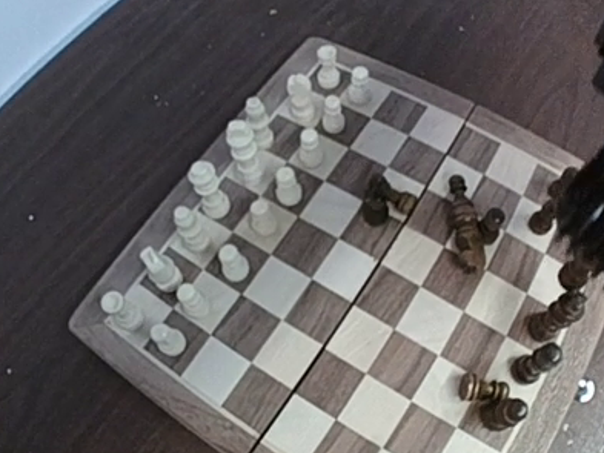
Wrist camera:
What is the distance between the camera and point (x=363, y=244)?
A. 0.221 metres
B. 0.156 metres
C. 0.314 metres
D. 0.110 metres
C. 0.314 metres
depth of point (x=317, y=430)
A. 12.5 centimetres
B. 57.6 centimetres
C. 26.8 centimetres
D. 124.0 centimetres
C. 26.8 centimetres
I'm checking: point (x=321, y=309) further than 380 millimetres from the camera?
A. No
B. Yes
A. No
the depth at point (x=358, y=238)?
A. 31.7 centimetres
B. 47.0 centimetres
A. 31.7 centimetres
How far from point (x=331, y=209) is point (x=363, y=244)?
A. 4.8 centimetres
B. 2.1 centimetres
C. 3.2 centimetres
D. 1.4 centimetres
C. 3.2 centimetres
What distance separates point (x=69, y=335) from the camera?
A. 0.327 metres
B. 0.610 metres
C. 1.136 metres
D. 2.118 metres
A. 0.327 metres
